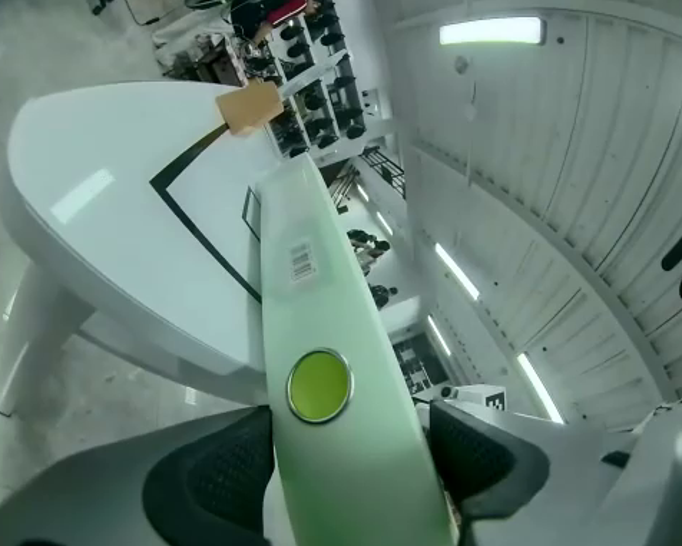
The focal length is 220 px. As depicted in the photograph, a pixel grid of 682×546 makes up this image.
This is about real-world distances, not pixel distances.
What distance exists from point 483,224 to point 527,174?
1185mm

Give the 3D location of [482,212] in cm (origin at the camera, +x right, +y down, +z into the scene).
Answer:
(208.0, -94.7, 285.6)

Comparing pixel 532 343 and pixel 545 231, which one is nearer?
pixel 545 231

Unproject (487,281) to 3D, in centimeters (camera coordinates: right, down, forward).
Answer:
(242.7, 9.2, 315.6)

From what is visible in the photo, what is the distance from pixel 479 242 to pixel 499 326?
1430 mm

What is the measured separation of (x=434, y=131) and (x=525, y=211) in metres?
2.227

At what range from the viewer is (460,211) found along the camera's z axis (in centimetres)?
346.7

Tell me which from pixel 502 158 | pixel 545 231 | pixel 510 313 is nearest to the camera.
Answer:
pixel 545 231

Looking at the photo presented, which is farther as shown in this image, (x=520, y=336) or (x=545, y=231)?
(x=520, y=336)

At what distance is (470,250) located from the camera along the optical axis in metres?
3.499

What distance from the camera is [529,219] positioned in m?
1.840

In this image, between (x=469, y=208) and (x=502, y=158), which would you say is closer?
(x=502, y=158)

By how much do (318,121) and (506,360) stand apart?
4513 millimetres

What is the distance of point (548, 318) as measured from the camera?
6.294 feet

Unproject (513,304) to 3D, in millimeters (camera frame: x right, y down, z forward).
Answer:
(2482, 394, 2572)

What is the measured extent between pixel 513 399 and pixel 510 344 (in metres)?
1.112

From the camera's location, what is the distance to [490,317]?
10.599ft

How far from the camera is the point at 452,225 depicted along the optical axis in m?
3.923

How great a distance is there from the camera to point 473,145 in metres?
2.531

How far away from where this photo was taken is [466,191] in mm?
3105

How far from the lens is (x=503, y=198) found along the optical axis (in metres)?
2.160

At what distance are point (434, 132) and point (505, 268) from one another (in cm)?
254.6

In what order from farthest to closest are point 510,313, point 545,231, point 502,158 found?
point 510,313, point 502,158, point 545,231
